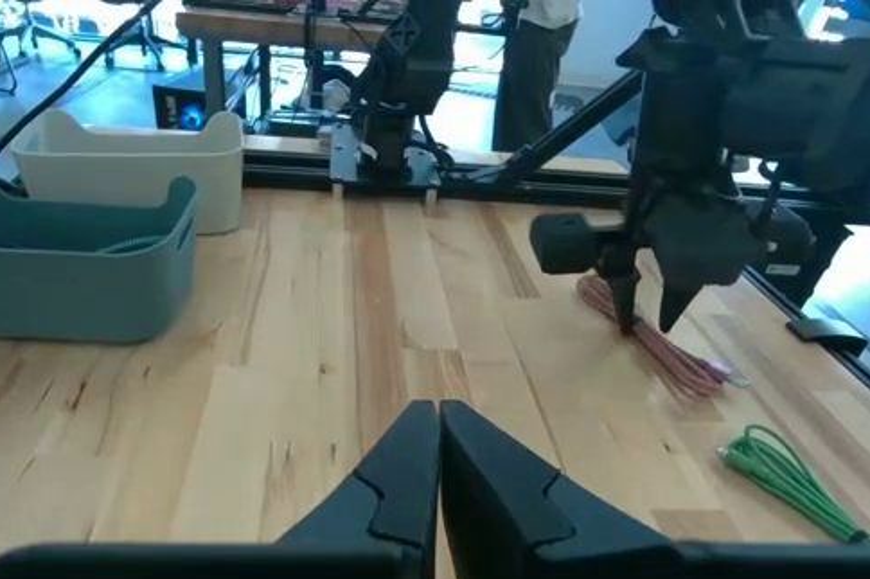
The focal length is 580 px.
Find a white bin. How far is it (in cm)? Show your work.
Position in the image: (85, 164)
Endpoints: (18, 170), (241, 172)
Apparent span = √((241 - 18)² + (172 - 170)²) = 223 px
True span ≈ 18.2 cm
Distance = focal length × true span / apparent span = 580 × 18.2 / 223 = 47.3 cm
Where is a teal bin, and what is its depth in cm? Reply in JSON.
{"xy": [9, 267], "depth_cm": 36.0}
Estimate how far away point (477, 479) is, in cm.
7.5
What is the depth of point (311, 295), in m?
0.496
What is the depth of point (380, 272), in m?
0.539
